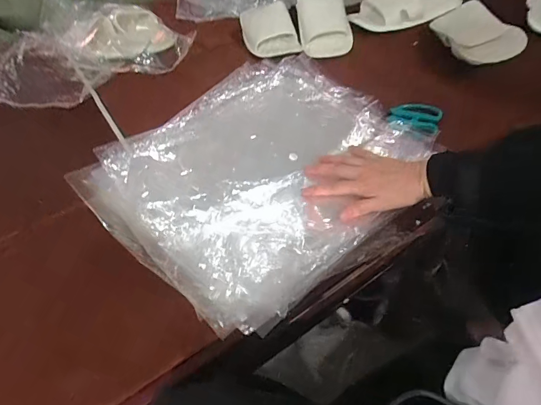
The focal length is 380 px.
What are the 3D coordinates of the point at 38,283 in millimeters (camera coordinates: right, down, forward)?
(-308, 107, 498)

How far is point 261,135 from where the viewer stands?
59.3cm

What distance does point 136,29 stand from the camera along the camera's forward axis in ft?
2.907

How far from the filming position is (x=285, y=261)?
0.441 m

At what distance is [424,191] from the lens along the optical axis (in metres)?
0.487

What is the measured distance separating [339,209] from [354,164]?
7.5cm

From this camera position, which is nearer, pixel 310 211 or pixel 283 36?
pixel 310 211

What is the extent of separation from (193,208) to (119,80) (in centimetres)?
42.5

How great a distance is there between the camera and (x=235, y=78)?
0.703 meters

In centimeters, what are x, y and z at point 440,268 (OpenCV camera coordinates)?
(38.0, 14.8, 84.4)

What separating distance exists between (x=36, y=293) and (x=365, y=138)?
1.705 ft

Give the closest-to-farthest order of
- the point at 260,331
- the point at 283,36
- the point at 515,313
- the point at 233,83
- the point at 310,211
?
the point at 515,313 < the point at 260,331 < the point at 310,211 < the point at 233,83 < the point at 283,36

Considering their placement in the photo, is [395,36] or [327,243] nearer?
[327,243]

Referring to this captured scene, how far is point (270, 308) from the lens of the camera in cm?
43.0

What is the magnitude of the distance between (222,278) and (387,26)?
0.751 metres

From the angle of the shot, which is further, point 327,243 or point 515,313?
point 327,243

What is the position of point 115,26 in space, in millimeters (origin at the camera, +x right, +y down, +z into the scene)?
(-368, -419, 895)

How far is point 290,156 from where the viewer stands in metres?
0.587

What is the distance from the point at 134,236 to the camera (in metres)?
0.480

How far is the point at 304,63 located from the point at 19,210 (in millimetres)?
525

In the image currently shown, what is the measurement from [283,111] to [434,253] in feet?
1.488

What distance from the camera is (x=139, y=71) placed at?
0.772m

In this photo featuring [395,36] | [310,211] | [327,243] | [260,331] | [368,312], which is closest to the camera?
[260,331]
